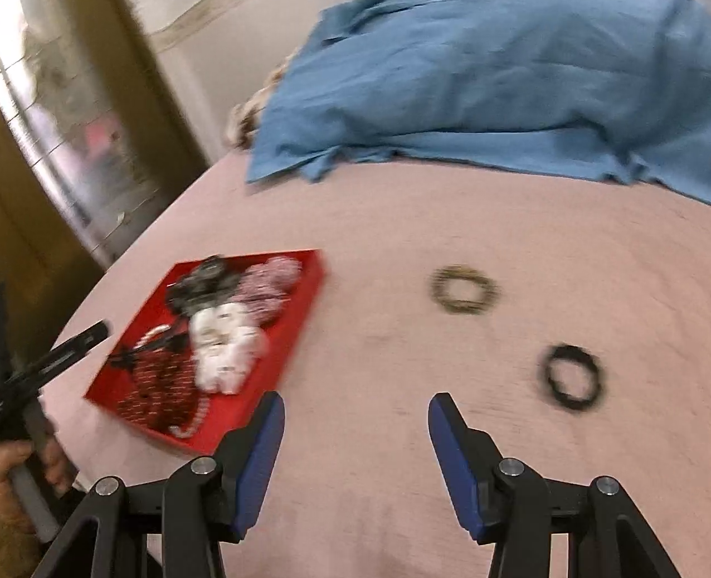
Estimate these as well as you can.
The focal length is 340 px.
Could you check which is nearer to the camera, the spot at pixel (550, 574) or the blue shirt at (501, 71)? the spot at pixel (550, 574)
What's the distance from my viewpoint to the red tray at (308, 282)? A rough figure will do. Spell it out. thirty-four centimetres
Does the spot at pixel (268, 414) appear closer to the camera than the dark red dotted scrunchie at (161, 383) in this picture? yes
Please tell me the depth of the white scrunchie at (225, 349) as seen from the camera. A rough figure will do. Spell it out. twenty-eight centimetres
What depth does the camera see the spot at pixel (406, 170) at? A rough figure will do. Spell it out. fifty-three centimetres
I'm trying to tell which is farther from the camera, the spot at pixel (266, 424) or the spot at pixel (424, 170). the spot at pixel (424, 170)
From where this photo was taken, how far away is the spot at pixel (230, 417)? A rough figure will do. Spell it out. twenty-seven centimetres
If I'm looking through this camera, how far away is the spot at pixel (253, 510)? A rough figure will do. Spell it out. seven centimetres
